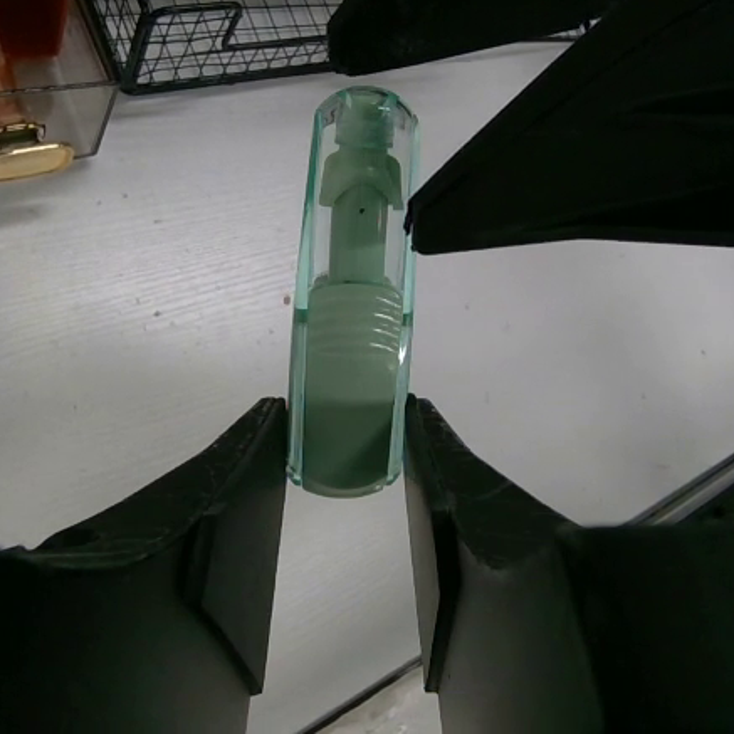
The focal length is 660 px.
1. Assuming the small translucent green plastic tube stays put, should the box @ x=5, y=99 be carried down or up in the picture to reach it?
down
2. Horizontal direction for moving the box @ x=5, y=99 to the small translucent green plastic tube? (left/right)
right
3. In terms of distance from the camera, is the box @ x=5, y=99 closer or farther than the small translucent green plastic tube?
farther
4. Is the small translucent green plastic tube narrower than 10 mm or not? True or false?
false
